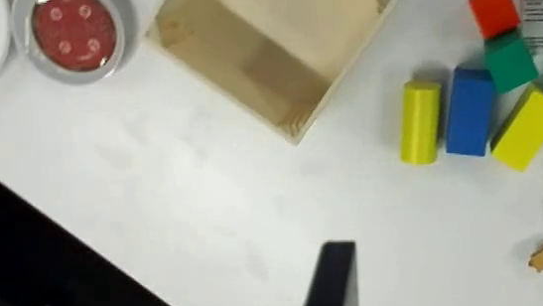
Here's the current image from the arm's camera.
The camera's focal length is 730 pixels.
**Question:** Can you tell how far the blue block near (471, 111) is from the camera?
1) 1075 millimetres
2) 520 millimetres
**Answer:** 2)

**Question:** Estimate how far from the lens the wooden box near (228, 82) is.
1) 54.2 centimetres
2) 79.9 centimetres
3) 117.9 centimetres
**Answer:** 1)

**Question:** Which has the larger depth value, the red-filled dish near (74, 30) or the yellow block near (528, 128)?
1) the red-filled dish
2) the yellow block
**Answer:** 1)

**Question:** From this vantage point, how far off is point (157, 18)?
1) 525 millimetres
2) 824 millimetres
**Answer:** 1)

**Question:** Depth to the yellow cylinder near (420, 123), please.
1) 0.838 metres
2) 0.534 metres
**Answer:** 2)

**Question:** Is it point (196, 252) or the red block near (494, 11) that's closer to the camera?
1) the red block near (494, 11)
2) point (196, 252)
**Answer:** 1)

